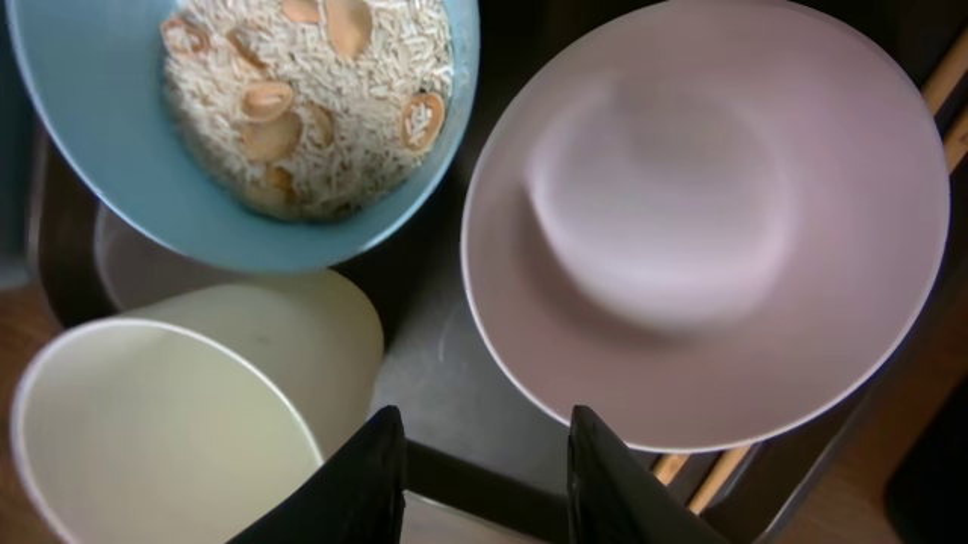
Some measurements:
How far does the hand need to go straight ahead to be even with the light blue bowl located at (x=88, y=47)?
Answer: About 81 mm
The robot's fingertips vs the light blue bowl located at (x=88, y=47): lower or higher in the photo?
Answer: Lower
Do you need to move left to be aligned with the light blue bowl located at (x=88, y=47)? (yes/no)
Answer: Yes
